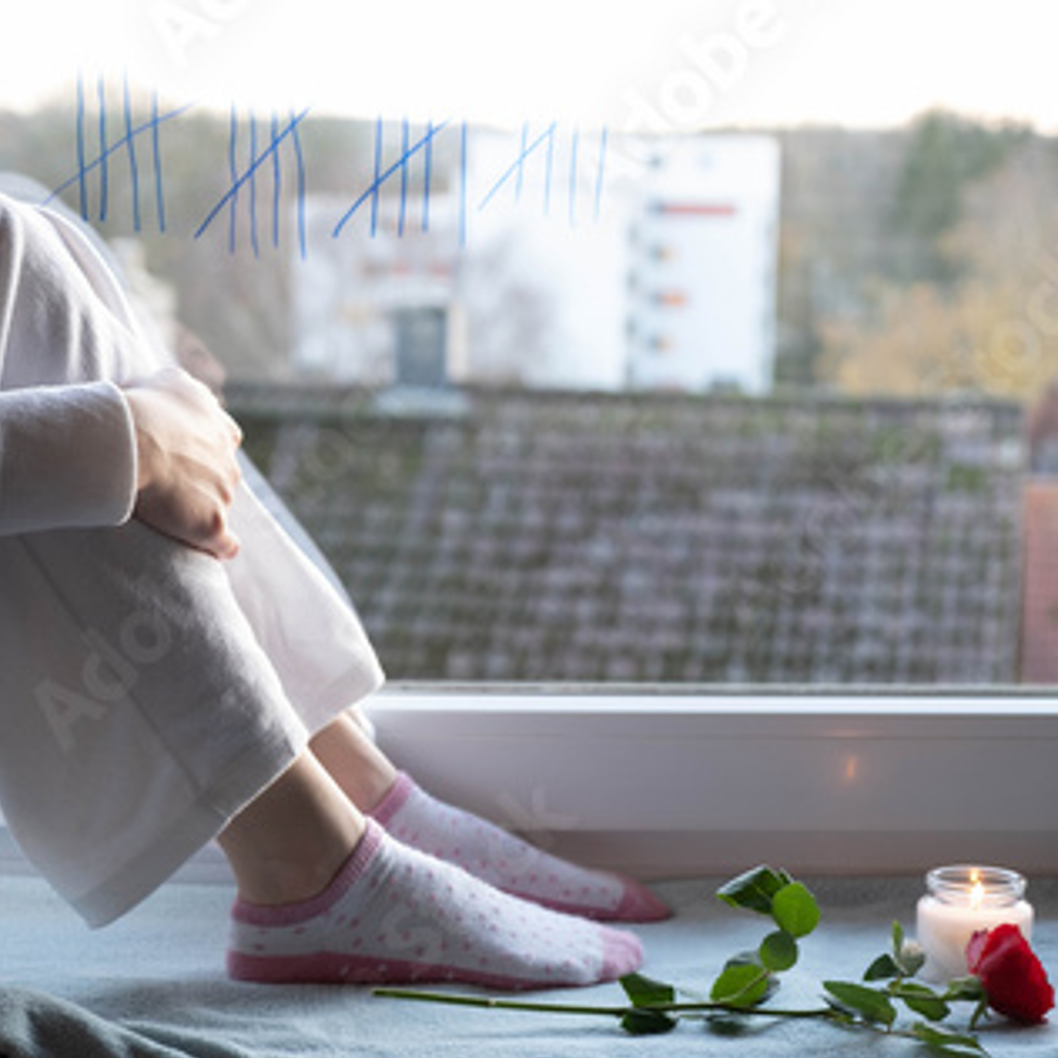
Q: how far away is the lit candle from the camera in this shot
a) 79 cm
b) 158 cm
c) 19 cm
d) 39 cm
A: b
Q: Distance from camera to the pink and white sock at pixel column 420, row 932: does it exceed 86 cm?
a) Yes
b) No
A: a
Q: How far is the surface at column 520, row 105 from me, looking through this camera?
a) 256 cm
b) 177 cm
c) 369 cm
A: b
